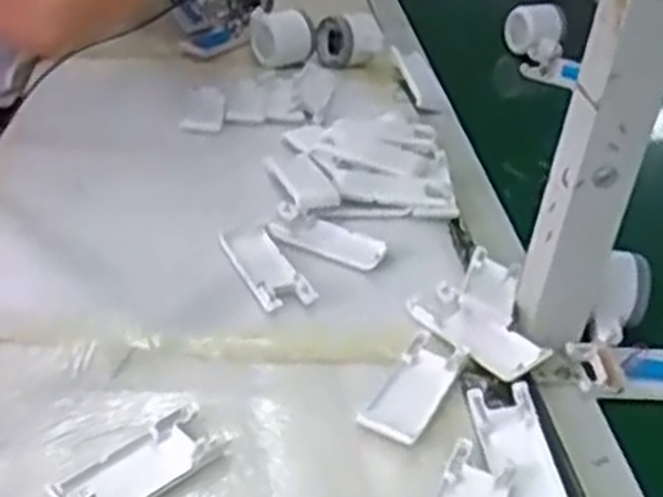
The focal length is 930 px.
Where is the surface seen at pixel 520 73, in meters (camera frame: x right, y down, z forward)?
(0.230, -0.214, 1.166)

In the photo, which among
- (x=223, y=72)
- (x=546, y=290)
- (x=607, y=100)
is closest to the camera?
(x=607, y=100)

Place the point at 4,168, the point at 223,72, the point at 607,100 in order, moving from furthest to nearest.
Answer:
1. the point at 223,72
2. the point at 4,168
3. the point at 607,100

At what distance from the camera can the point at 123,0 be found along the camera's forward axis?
827 millimetres

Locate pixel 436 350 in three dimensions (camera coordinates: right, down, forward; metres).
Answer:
(0.071, 0.069, 0.639)

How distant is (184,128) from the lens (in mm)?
868

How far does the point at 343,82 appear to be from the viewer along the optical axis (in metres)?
1.025

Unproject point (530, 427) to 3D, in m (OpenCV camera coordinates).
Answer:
(0.125, 0.113, 0.595)

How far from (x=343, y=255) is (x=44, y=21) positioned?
334 millimetres

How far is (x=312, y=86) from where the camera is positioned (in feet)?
3.239

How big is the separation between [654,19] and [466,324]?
0.241 meters

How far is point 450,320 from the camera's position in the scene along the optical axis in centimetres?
67.3

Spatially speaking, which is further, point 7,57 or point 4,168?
point 7,57

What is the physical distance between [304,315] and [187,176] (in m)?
0.209

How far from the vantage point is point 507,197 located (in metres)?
0.870

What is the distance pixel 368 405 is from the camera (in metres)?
0.599

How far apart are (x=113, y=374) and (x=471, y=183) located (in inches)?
16.19

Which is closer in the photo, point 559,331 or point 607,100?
point 607,100

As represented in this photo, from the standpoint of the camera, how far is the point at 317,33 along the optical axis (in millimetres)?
1047

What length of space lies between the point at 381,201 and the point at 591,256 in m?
0.216

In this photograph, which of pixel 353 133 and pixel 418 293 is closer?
pixel 418 293

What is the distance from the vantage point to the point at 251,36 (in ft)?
3.486

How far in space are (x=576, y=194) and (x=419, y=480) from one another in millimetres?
210
